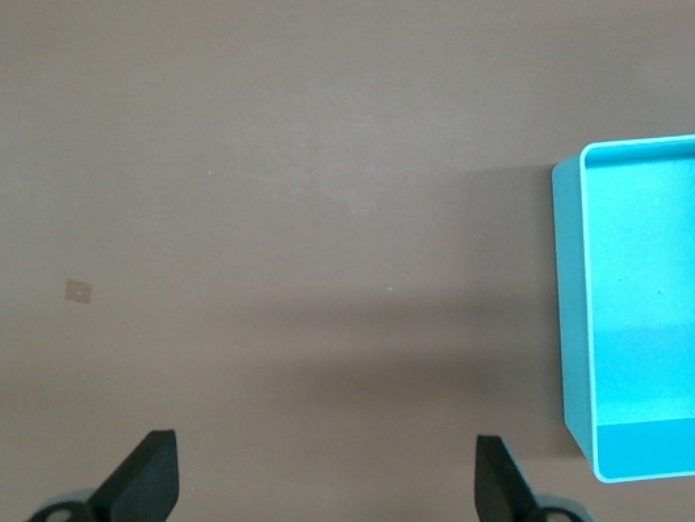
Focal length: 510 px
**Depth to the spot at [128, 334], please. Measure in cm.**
59

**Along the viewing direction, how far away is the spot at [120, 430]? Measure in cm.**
60

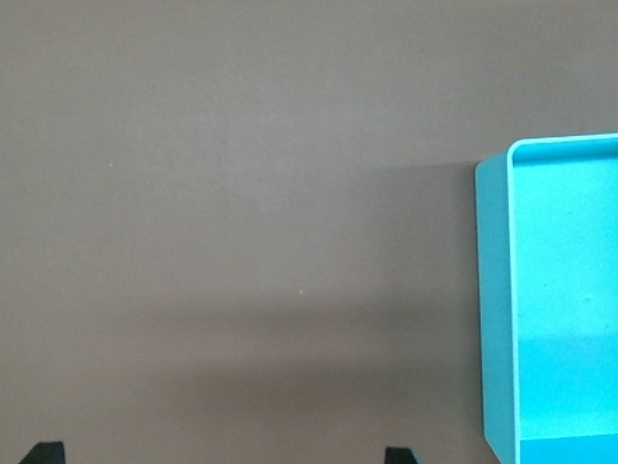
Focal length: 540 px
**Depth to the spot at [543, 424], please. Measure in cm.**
59

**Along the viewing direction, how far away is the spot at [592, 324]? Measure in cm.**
59

